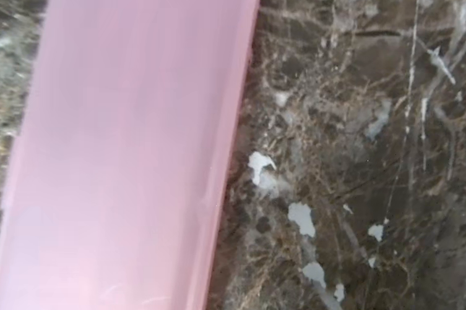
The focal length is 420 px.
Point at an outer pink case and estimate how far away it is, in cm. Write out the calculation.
Position in the image: (120, 149)
Opposite edges: (9, 164), (221, 202)
Span in pixels = √((221 - 9)² + (202 - 164)²) = 215 px
Physical span ≈ 8.7 cm
Depth = focal length · physical span / span in pixels = 420 · 8.7 / 215 = 17.0 cm
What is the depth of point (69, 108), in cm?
16.7
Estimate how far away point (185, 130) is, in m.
0.163
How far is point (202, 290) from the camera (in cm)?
15.8
